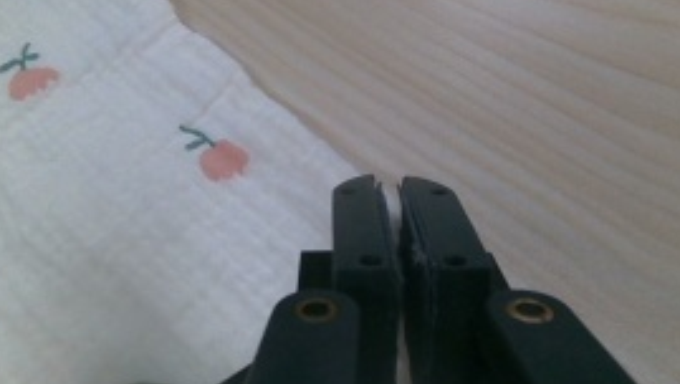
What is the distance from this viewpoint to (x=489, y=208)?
0.435 ft

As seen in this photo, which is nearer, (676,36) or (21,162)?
(676,36)

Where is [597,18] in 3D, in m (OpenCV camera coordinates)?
(0.075, -0.050, 0.158)

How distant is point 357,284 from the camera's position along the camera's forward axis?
0.247 feet

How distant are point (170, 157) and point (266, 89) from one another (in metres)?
0.035

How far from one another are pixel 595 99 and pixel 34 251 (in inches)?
6.19

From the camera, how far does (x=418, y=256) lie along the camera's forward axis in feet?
0.265

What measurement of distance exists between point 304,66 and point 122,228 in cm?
7.2

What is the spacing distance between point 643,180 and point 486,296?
78mm

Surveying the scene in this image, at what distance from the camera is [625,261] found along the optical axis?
120mm

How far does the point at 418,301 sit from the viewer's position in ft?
0.262

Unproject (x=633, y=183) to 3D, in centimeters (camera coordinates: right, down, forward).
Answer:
(6.9, -0.2, 12.9)

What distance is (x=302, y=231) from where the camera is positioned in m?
0.139

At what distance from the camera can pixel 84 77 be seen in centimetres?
18.8

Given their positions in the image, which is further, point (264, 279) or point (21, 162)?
point (21, 162)

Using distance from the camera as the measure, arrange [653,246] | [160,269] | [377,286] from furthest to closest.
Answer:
[160,269]
[653,246]
[377,286]

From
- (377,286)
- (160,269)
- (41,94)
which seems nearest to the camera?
(377,286)

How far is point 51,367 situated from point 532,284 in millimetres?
114

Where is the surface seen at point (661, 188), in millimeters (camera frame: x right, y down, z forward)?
(75, -1, 127)

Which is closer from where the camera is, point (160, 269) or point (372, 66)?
point (160, 269)

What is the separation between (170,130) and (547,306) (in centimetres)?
12.8

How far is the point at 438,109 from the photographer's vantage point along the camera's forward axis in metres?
0.152

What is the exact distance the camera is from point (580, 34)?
0.156m
